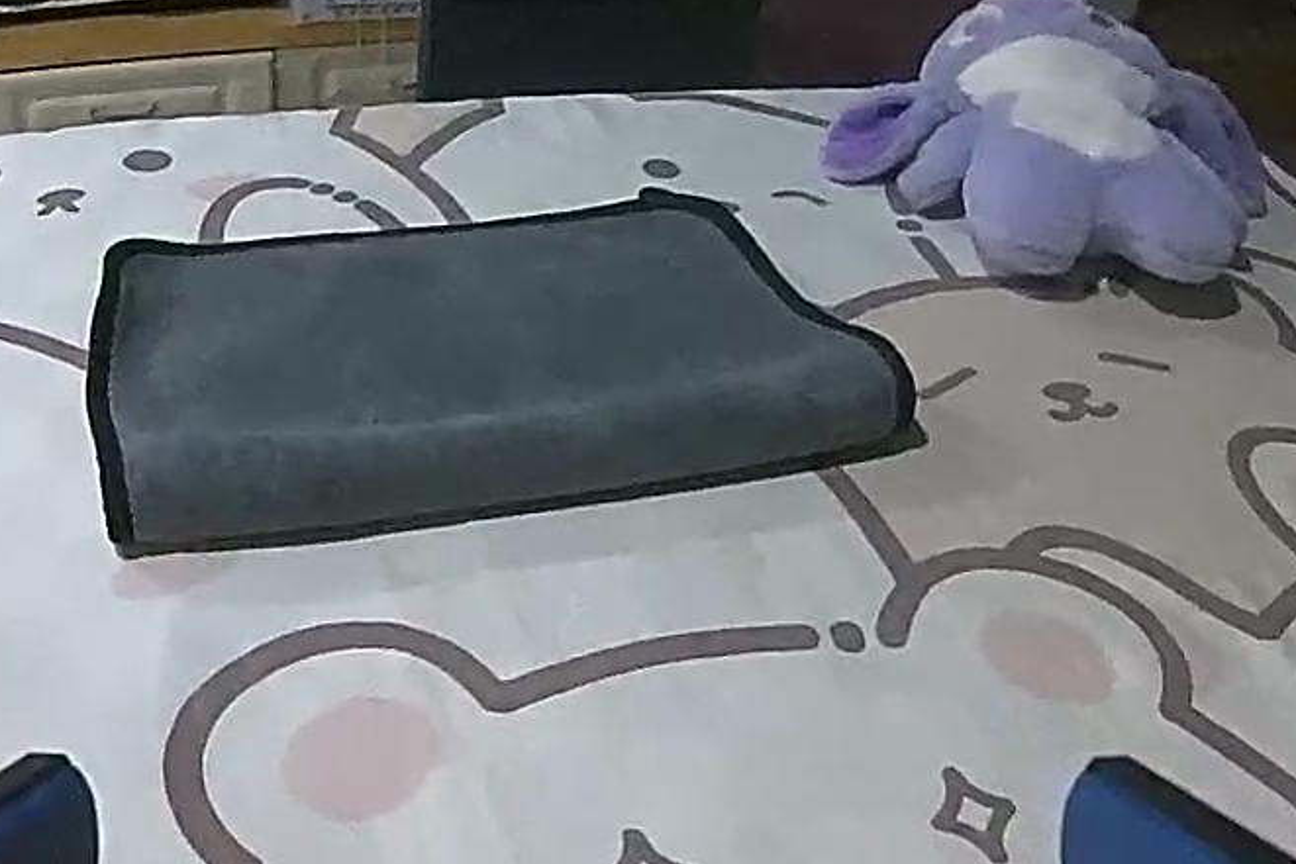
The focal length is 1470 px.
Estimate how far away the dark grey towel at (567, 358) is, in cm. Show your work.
Physical size ≈ 30.3 cm
Opposite edges: (86, 405), (871, 330)
Apparent size = √((871 − 86)² + (405 − 330)²) = 789 px
Distance from the camera = focal length × physical size / apparent size = 1470 × 30.3 / 789 = 56.5 cm
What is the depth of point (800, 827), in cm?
40.9
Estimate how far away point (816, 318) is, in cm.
60.9
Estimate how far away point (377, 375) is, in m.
0.555
